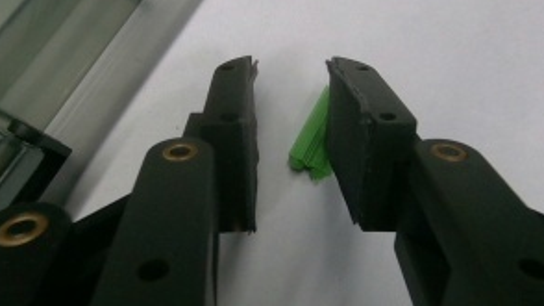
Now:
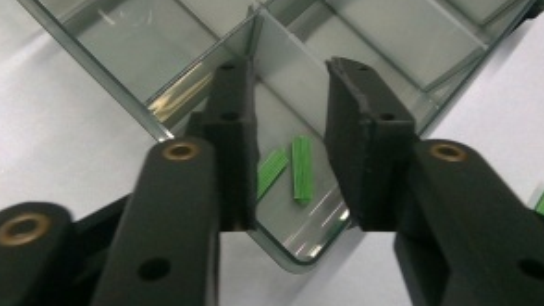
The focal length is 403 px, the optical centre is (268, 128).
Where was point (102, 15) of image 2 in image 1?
out of view
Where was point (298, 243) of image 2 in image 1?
out of view
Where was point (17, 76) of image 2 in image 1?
out of view
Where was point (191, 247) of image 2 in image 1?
on the gripper
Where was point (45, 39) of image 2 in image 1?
out of view
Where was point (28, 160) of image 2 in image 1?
out of view
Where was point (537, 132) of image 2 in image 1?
[328, 24]
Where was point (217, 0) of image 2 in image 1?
out of view
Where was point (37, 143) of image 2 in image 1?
out of view
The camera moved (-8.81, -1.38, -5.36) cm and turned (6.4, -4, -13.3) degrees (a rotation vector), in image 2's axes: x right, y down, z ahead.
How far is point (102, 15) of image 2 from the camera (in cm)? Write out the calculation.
Match in image 1: out of view, so can't triangulate
Estimated depth ≈ 16.3 cm
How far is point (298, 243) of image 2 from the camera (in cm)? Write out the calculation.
Match in image 1: out of view, so can't triangulate
Estimated depth ≈ 14.9 cm
